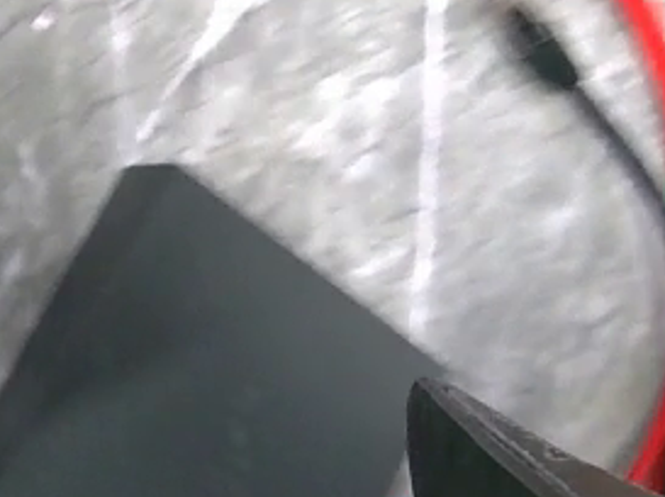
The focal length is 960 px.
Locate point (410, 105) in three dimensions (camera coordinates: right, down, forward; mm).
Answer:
(22, -41, 288)

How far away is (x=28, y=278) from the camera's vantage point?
0.211 m

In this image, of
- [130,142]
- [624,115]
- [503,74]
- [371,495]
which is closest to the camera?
[130,142]

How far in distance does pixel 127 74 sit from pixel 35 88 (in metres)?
0.024

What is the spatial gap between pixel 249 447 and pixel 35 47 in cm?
10.5

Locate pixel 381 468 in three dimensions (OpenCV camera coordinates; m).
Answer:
(0.012, 0.058, 0.255)

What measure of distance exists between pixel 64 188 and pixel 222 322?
48 mm

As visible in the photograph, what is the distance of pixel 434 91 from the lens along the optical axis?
29.4 centimetres

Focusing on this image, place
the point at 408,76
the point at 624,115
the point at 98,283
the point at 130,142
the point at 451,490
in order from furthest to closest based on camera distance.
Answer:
1. the point at 624,115
2. the point at 408,76
3. the point at 130,142
4. the point at 98,283
5. the point at 451,490

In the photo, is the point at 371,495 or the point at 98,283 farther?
the point at 371,495

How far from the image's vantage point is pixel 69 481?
0.636ft

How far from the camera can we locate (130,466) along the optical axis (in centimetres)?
20.4

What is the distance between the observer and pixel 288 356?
0.760 feet

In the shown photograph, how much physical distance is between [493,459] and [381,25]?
7.37 inches

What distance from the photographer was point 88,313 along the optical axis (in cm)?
19.5

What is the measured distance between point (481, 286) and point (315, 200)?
7.5 cm

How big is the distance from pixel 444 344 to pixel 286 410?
0.285ft

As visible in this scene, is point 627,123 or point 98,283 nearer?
point 98,283

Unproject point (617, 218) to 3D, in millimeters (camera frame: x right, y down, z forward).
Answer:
(100, -10, 361)

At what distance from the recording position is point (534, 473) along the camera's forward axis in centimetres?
10.5

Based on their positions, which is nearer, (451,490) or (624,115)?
(451,490)

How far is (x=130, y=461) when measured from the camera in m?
0.204

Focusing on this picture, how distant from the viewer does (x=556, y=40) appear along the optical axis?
1.045 feet
